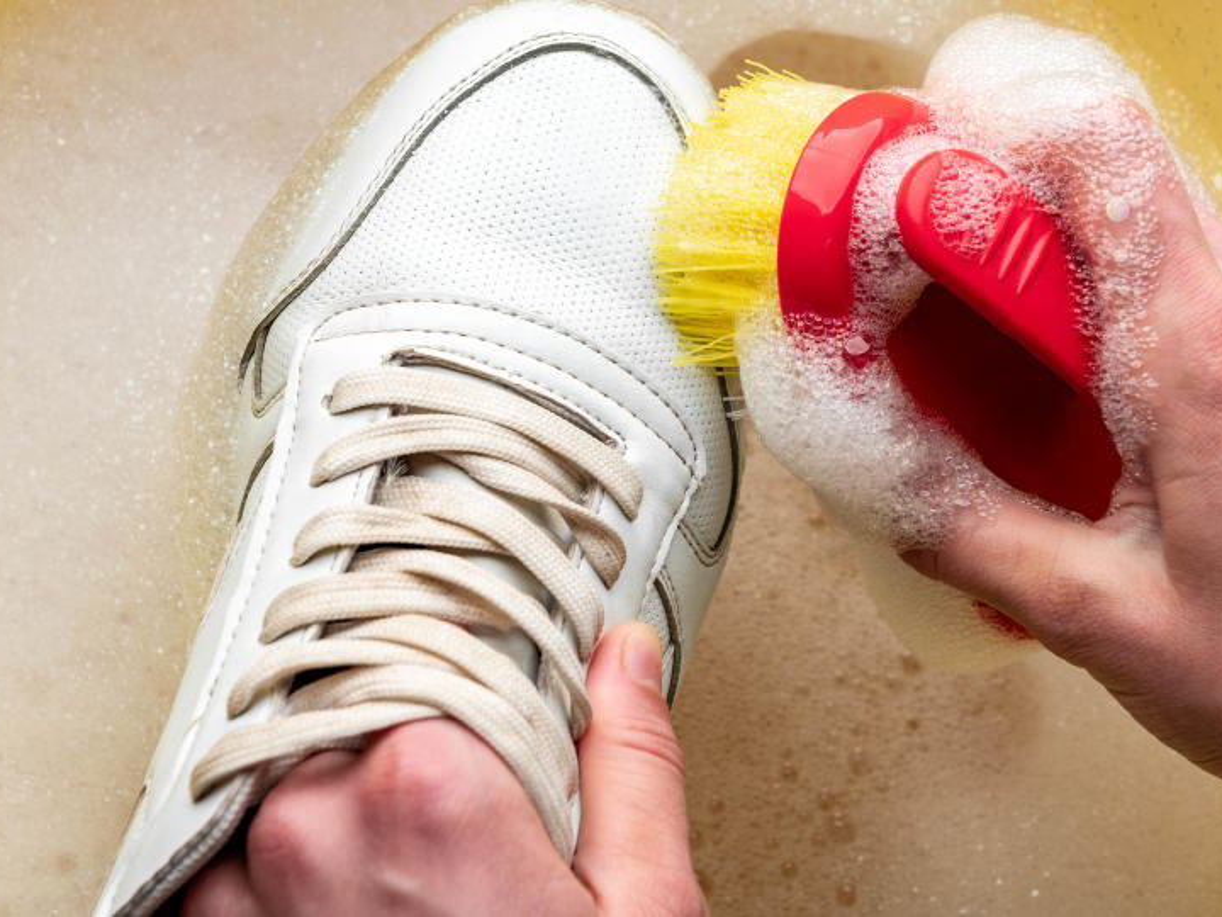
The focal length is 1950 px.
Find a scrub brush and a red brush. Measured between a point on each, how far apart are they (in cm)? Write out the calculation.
Scrub brush: pixel (941, 343), depth ≈ 39.1 cm
Red brush: pixel (971, 306), depth ≈ 37.8 cm
Offset across the image ≈ 0.8 cm
Depth offset = 39.1 - 37.8 = 1.3 cm
Total distance = √(offset across the image² + depth offset²) = √(0.8² + 1.3²) = 1.5 cm
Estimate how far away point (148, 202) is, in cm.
50.3
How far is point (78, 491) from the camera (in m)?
0.50
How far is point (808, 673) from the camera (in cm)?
51.2
